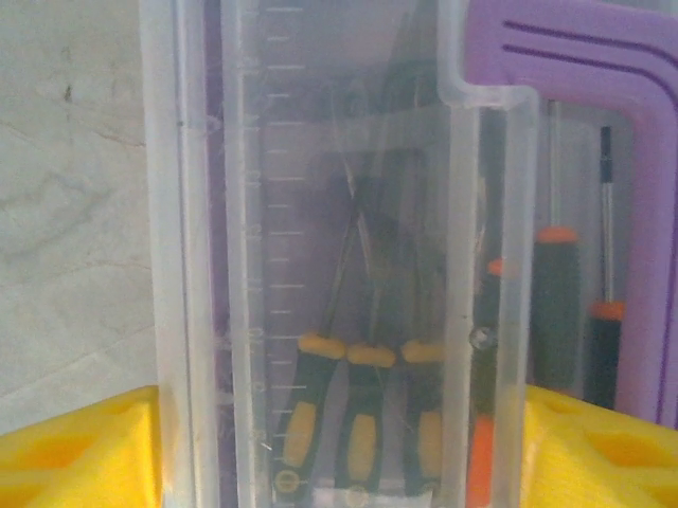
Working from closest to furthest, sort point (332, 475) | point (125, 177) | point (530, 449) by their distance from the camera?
point (530, 449) < point (332, 475) < point (125, 177)

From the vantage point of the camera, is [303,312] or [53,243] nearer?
[303,312]

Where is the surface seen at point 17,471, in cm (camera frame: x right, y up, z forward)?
(-4.7, -3.2, 6.1)

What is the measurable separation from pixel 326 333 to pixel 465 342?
0.132 feet

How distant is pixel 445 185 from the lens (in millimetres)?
122

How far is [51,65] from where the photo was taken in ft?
0.639

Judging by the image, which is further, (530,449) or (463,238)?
(463,238)

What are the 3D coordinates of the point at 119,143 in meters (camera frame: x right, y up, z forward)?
(-0.103, 0.054, 0.199)

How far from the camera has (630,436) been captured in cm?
7.0

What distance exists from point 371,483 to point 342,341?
39mm

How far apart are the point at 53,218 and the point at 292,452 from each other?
0.564 ft

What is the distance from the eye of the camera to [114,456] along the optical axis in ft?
0.236

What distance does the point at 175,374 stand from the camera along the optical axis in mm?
97

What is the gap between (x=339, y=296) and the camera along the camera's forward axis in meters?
0.127

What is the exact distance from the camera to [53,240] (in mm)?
205

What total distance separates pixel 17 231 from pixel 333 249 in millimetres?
175

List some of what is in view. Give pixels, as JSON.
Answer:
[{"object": "purple handle", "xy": [636, 212]}]

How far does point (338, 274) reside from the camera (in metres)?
0.127
